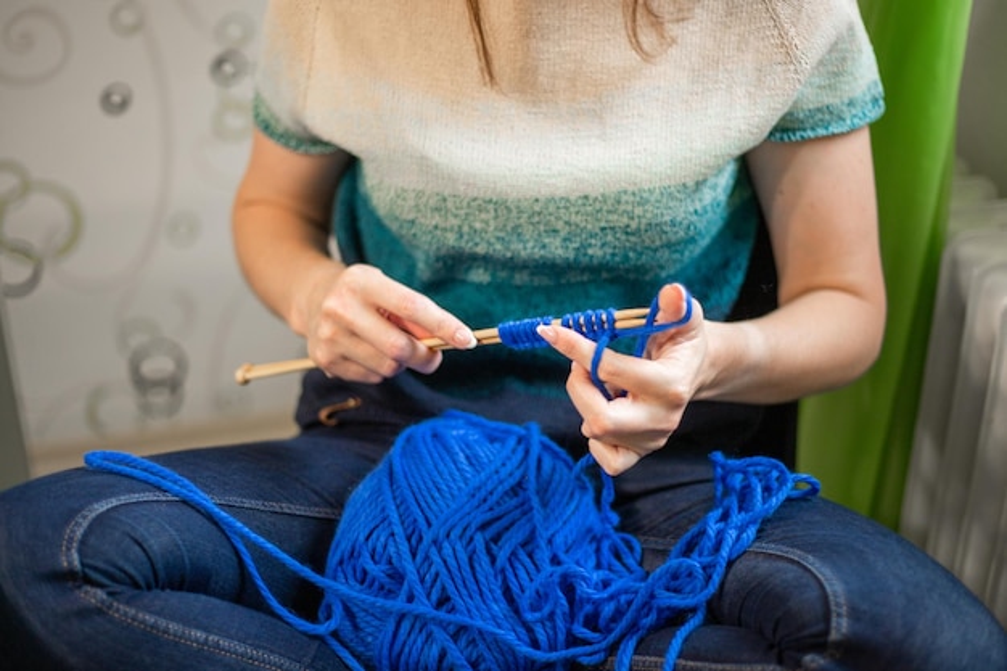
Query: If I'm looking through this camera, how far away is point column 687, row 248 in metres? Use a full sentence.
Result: Seen from the camera, point column 687, row 248 lies at a depth of 1.28 m.
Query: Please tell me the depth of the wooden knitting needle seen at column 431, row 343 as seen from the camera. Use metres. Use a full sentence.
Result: The wooden knitting needle seen at column 431, row 343 lies at roughly 1.18 m from the camera.
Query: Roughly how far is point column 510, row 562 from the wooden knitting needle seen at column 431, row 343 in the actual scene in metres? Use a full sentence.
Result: The segment joining point column 510, row 562 and the wooden knitting needle seen at column 431, row 343 has a length of 0.17 m.
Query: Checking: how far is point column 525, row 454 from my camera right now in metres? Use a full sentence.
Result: The camera is separated from point column 525, row 454 by 1.21 m.
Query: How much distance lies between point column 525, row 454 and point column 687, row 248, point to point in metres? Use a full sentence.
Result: The actual distance between point column 525, row 454 and point column 687, row 248 is close to 0.21 m.
